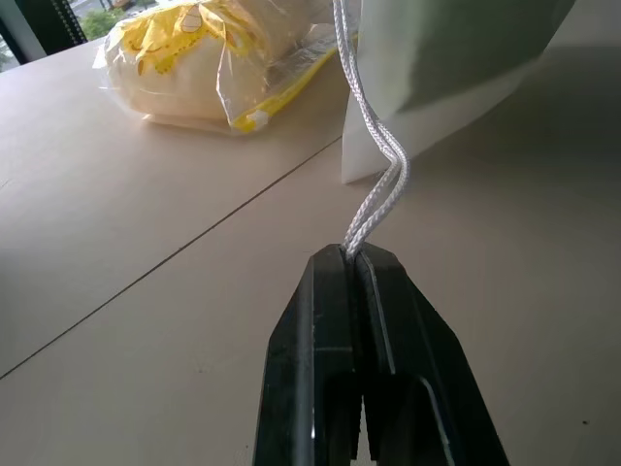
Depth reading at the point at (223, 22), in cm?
20.5 cm

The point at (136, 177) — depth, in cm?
20.8 cm

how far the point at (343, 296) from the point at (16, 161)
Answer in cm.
26.8 cm

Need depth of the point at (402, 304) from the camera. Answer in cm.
6.8 cm

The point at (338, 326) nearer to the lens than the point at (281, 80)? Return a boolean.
true

